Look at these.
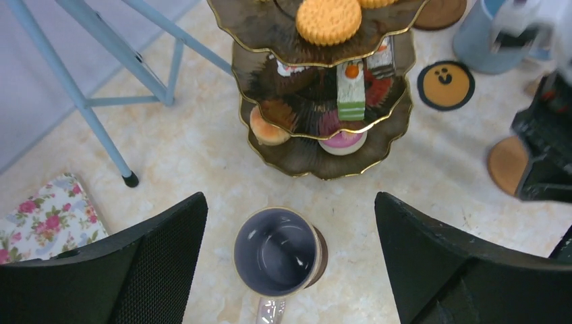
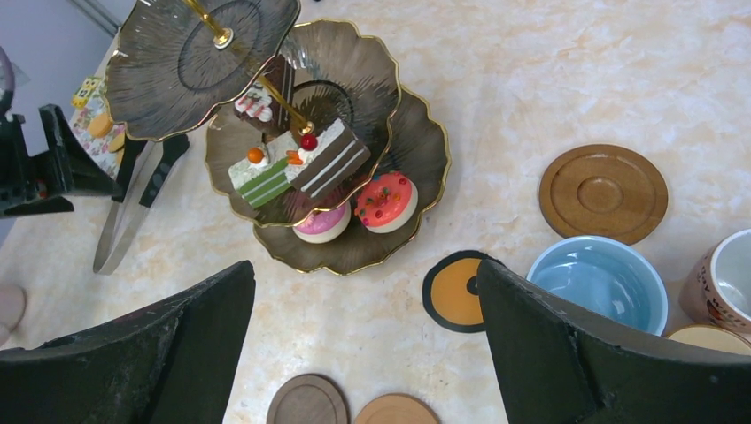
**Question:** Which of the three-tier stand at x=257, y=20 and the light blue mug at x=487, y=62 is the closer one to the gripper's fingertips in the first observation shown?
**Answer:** the three-tier stand

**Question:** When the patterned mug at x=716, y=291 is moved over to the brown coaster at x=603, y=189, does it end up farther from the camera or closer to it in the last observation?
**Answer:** farther

